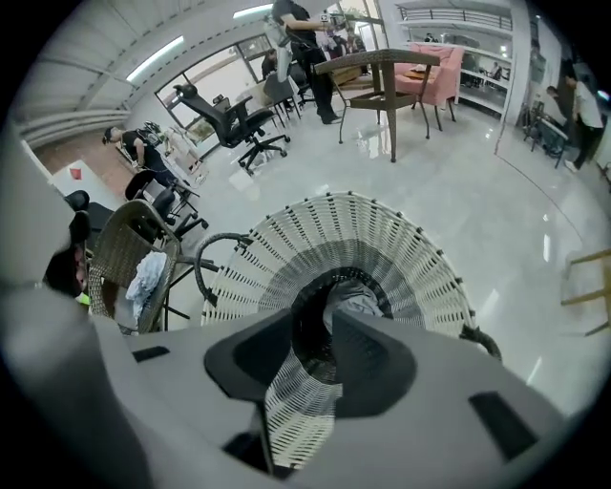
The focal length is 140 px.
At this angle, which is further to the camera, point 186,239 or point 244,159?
point 244,159

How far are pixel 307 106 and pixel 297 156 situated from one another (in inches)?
88.94

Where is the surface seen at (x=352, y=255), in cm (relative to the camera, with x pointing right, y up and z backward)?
(11.9, -4.5, -39.8)

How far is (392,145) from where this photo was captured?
72.2 cm

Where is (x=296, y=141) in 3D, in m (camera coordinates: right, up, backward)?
(-0.163, 1.089, -1.411)

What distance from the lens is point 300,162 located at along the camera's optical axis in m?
1.124

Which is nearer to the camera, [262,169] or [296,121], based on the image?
[262,169]

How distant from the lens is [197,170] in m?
2.717

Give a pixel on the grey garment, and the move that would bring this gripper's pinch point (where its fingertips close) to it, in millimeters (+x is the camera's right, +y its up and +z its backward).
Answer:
(355, 299), offset (155, -145, -338)

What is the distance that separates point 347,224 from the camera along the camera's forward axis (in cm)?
30.5

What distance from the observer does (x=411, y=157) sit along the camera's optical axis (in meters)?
0.775

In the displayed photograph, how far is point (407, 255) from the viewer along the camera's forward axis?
0.714 ft

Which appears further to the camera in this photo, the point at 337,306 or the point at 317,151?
the point at 317,151

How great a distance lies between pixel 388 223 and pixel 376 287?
0.905ft

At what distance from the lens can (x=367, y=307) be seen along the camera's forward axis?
1.379ft

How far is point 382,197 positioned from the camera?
69.4 centimetres

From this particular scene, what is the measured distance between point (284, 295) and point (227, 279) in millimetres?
189

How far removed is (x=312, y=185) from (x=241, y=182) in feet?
2.834
